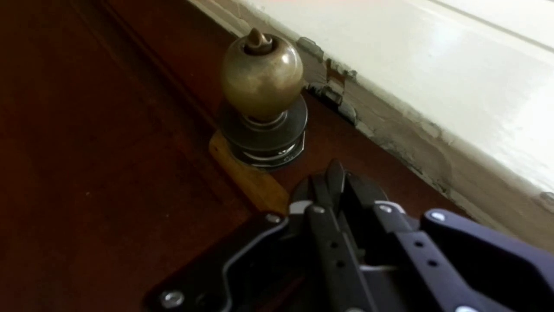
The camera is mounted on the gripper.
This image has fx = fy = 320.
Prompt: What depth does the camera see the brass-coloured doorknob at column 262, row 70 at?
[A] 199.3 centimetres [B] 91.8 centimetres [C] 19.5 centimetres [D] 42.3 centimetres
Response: [C] 19.5 centimetres

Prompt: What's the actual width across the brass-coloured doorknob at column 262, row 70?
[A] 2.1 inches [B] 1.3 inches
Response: [A] 2.1 inches

